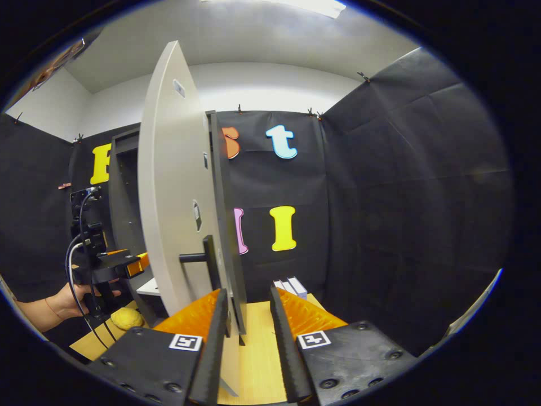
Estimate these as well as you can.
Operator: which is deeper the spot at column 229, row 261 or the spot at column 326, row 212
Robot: The spot at column 326, row 212.
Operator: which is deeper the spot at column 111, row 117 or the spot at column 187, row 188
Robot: The spot at column 111, row 117.
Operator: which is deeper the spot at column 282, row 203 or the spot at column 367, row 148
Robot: The spot at column 282, row 203.
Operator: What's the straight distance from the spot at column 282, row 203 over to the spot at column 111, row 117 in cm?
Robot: 142.5 cm.
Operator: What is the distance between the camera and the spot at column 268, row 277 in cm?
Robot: 110.2 cm.
